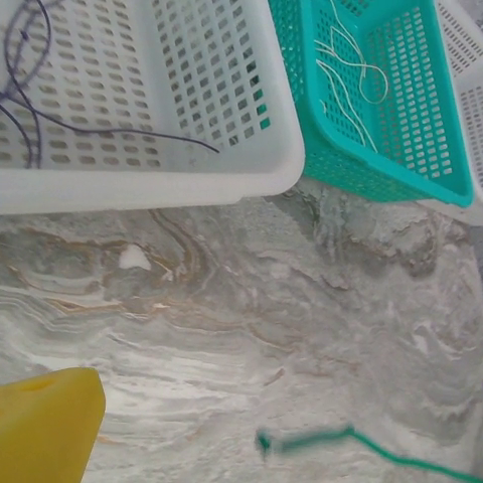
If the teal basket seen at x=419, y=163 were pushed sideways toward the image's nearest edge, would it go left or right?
right

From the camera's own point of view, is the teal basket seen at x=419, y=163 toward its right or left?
right

